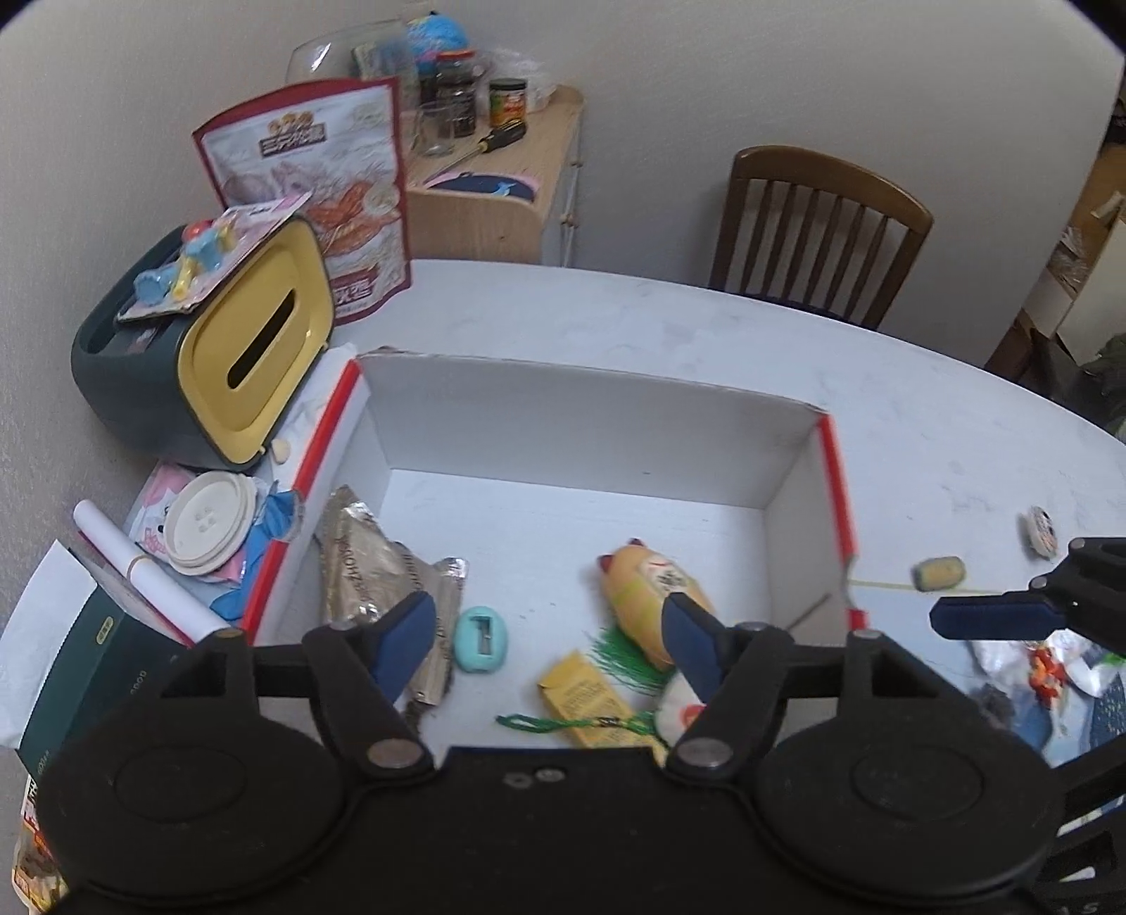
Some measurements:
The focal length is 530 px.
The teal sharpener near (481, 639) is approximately 3.1 cm in width.
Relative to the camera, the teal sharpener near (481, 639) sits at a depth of 29.3 cm.
